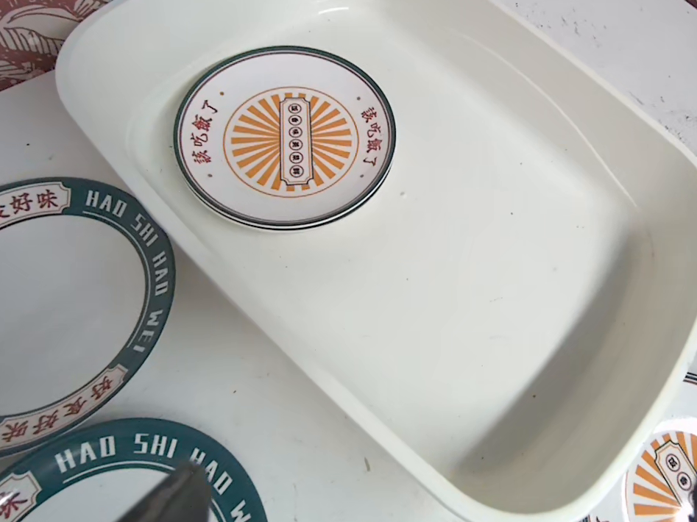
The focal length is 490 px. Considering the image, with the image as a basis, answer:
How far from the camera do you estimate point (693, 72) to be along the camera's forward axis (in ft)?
1.699

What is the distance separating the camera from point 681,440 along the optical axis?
13.96 inches

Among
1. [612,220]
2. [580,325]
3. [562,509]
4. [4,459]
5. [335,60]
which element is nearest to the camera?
[562,509]

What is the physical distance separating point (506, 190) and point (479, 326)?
127mm

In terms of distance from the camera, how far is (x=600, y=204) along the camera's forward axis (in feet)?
1.411

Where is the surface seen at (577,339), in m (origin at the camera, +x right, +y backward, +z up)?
(0.186, -0.384, -0.060)

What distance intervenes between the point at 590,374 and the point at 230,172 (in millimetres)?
323

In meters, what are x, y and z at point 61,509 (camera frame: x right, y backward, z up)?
(-0.159, -0.346, -0.131)

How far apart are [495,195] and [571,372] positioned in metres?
0.157

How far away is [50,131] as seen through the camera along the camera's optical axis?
458 millimetres

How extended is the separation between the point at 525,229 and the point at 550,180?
0.200ft

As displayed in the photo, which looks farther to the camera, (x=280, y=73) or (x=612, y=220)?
(x=280, y=73)

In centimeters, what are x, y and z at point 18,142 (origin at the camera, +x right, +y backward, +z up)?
(-25.7, -45.3, 9.3)

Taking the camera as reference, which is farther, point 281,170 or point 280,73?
point 280,73

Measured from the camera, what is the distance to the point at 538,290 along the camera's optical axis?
401 mm

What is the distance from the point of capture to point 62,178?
0.422 metres

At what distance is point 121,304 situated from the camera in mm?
394

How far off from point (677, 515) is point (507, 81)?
1.188 feet

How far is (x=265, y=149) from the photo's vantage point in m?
0.433

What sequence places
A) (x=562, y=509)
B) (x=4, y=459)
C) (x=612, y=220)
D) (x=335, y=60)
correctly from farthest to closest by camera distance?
(x=335, y=60) > (x=612, y=220) > (x=4, y=459) > (x=562, y=509)

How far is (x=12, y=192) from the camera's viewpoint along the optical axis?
41.9 centimetres

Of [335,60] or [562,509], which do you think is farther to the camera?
[335,60]

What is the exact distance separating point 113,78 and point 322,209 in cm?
18.2
